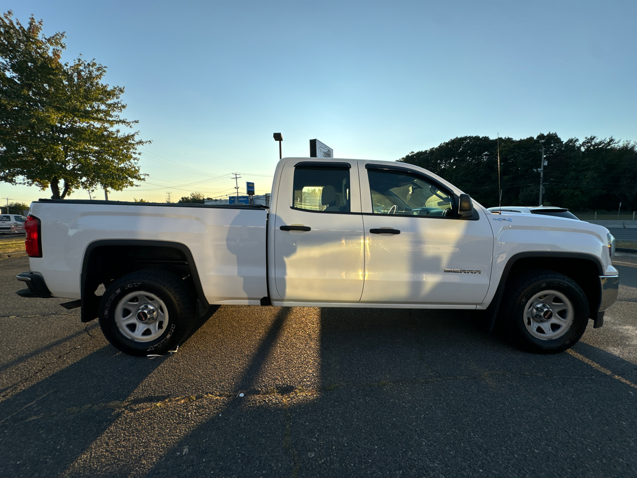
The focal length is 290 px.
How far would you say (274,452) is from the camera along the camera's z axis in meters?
1.74

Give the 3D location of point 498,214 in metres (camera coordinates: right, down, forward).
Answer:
(1.89, -0.25, 3.08)

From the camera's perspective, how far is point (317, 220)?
2.91m

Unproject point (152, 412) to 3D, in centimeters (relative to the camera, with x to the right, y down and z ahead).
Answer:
(-119, 125, 211)

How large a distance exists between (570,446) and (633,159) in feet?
205

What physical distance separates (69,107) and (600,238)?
14.4 meters

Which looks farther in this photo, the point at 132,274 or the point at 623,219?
the point at 623,219

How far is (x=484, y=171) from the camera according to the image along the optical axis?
198ft

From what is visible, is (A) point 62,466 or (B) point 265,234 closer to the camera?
(A) point 62,466

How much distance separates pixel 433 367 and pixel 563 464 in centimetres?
111

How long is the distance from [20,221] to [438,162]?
72611 millimetres

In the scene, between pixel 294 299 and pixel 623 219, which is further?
pixel 623 219

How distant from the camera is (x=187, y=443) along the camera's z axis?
1821 millimetres

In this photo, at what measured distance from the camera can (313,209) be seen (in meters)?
3.00

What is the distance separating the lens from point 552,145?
52.3 metres

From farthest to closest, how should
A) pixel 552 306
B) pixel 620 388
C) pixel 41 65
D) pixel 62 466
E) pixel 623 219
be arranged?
pixel 623 219 > pixel 41 65 > pixel 552 306 > pixel 620 388 > pixel 62 466

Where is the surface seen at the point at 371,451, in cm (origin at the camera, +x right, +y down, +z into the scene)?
(32, 127, 175)

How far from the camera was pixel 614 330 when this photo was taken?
362 cm

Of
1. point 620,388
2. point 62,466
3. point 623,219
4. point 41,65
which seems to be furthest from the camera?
point 623,219

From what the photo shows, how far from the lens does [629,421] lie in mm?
2027

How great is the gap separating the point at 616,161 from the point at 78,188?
66.0 m

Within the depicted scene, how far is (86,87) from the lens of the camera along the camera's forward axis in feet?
37.2

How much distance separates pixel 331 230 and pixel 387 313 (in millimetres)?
1996
